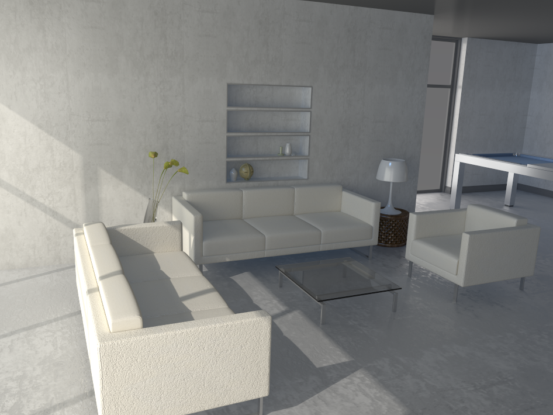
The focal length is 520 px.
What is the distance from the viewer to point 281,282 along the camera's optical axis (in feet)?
14.5

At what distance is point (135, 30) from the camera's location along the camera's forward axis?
4.60m

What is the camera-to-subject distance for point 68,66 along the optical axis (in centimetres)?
446

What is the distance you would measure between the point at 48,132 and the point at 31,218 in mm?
771

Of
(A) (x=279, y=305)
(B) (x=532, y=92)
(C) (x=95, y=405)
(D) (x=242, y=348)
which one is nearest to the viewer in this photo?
(D) (x=242, y=348)

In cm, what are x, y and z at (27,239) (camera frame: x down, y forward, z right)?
(28, 463, -221)

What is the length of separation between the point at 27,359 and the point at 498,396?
2.80 meters

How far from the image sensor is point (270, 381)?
3009 millimetres

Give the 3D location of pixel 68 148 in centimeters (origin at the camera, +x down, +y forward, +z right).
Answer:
(-52, 460, -184)

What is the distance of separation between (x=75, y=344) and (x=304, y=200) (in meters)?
2.75

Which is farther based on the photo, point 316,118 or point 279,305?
point 316,118

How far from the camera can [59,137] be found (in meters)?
4.55

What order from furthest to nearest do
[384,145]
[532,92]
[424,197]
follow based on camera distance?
[532,92] → [424,197] → [384,145]

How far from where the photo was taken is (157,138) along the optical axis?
4891mm

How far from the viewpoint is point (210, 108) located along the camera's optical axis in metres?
5.03

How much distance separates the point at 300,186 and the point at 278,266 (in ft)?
4.26

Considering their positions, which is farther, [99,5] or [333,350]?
[99,5]

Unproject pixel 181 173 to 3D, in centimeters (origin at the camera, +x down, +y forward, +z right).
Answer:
(-33, 506, -92)

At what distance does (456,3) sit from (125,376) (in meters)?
4.50

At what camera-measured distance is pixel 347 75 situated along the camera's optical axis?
18.2ft

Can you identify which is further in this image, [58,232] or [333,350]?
[58,232]

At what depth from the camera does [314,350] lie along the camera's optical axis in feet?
11.0

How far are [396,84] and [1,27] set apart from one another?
153 inches
